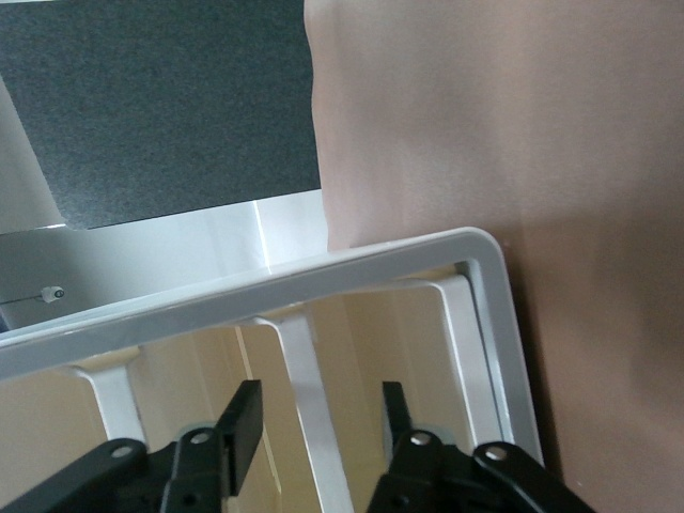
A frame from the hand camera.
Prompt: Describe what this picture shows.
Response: Two black gripper fingers are in front of a pale grey frame with white dividers and light tan areas inside, next to a large brownish-pink surface and a dark grey panel.

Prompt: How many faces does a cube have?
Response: Six faces

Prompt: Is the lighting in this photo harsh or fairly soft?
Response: The lighting is fairly soft, with gentle shading on the brownish surface at the right.

Prompt: What's the depth to the white strip at x=311, y=397? Give it in cm.
Response: 15.7 centimetres.

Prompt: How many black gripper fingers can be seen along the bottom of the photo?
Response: Two

